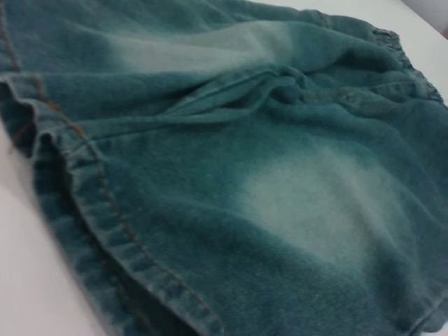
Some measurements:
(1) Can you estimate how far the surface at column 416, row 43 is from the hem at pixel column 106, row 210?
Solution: 63.5 cm
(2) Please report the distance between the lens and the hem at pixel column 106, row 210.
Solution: 21.0 cm
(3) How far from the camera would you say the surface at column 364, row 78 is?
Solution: 45.9 cm
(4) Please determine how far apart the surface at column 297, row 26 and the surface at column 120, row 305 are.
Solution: 31.3 cm
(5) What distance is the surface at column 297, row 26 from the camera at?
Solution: 40.5 cm
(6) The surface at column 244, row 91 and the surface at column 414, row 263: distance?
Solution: 17.1 cm
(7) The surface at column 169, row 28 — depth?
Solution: 36.8 cm
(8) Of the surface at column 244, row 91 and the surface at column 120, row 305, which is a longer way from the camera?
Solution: the surface at column 244, row 91
